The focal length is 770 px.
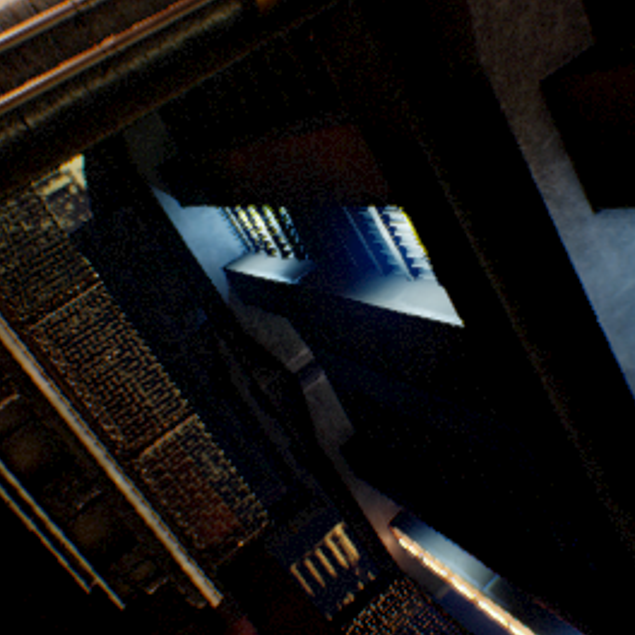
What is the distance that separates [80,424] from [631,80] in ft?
29.4

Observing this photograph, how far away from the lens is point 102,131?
9.95m

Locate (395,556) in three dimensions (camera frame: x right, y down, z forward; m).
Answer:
(4.43, 13.01, 42.20)

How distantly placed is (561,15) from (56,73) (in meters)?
6.92

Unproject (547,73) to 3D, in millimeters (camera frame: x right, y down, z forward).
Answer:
(3337, -3534, 10776)

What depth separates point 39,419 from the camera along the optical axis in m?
13.4

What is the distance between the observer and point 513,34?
10474 mm

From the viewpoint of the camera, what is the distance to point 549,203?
11085 mm

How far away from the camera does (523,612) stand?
31701mm

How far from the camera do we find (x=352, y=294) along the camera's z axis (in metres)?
24.0

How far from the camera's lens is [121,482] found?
11920 mm

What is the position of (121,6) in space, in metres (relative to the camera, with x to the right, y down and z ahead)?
(-2.25, -3.65, 9.09)

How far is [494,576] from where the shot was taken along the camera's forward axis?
34258mm

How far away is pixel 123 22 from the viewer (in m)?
9.12

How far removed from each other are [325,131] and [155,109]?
8.20 m

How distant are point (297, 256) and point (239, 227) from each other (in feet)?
17.9
